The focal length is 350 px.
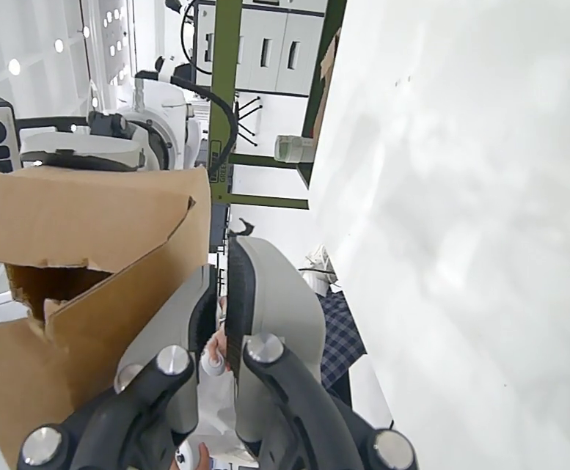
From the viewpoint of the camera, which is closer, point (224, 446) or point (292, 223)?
point (224, 446)

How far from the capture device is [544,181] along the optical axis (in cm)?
20.1

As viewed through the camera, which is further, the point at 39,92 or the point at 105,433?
the point at 39,92

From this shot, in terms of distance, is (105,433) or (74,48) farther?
(74,48)

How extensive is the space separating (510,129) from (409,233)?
0.123 metres

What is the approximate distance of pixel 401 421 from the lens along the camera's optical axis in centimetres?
32.0

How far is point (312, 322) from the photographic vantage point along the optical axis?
0.327 ft

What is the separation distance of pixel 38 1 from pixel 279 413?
674.0cm

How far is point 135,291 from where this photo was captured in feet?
0.340

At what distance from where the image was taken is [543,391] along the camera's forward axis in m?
0.190

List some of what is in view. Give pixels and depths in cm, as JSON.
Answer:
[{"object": "brown cardboard carton", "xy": [89, 221], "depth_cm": 10.8}]

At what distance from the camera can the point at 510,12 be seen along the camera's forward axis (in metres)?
0.226

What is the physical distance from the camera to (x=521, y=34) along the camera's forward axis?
0.218m

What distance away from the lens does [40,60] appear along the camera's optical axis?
187.40 inches

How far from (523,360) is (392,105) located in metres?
0.257

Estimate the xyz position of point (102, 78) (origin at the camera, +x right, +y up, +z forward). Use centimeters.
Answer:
(-325.2, 280.1, 593.7)

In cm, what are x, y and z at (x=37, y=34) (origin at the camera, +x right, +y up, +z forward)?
(-357.9, 295.1, 466.4)

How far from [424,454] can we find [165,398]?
28.9 centimetres
